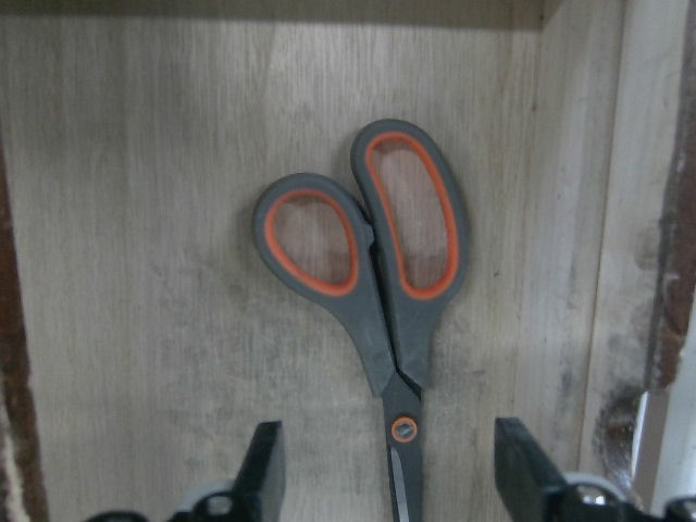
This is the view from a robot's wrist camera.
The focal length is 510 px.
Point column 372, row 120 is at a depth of 18.8 centimetres.
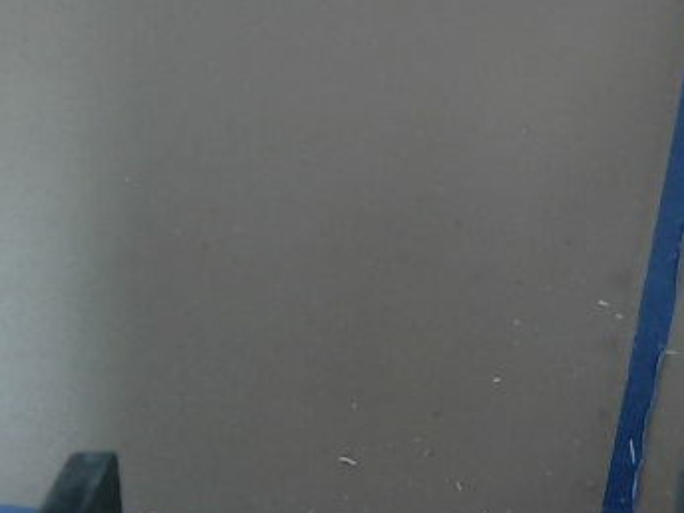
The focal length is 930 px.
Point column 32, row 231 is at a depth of 25.6 centimetres.
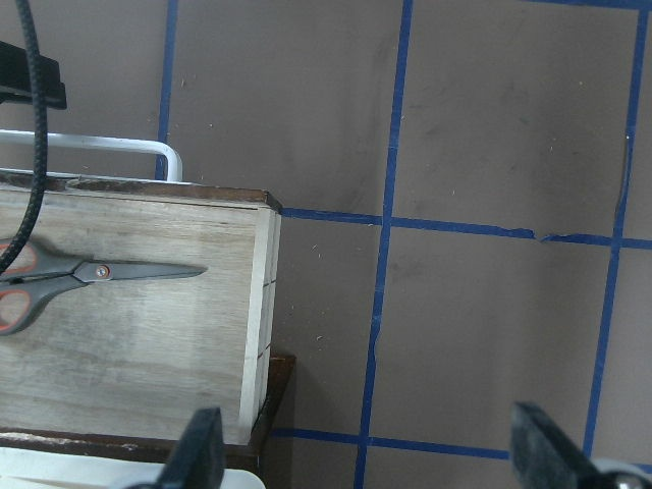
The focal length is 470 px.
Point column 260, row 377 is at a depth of 35.5 centimetres.
